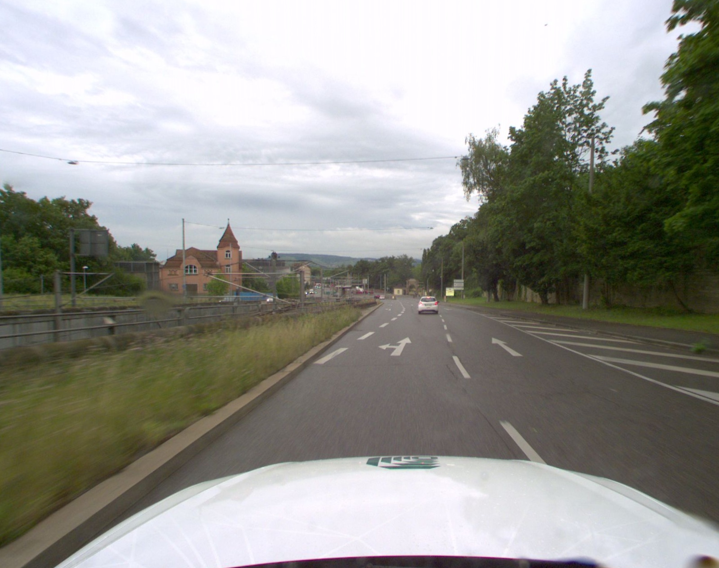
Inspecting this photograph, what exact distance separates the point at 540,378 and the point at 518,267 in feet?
103

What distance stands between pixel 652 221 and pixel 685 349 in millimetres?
10359

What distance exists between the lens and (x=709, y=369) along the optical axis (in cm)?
819

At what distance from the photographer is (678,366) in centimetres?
867

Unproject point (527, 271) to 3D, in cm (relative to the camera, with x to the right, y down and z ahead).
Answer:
(1496, -107, 3722)

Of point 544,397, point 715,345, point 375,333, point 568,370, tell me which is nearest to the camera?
point 544,397

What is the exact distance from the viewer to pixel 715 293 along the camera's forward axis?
19.2m

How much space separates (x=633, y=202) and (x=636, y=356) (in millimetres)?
12310

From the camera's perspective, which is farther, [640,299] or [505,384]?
[640,299]

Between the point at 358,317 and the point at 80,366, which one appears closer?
the point at 80,366

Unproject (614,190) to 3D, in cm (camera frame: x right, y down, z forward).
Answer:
(1272, -459, 2065)

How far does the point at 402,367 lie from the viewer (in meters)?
9.30

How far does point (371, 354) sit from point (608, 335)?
9381 millimetres

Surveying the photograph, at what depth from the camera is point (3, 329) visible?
20.2 m

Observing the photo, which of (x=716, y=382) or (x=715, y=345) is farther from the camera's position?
(x=715, y=345)

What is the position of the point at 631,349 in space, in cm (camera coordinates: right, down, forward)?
(762, 181, 1148)

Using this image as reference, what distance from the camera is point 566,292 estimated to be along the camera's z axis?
32787mm

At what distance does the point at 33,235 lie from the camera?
197 ft

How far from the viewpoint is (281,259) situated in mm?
46391

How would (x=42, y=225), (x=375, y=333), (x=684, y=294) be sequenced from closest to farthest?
1. (x=375, y=333)
2. (x=684, y=294)
3. (x=42, y=225)

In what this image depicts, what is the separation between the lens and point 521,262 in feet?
111

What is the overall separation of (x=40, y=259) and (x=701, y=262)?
220 feet

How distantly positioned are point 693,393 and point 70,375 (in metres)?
9.04
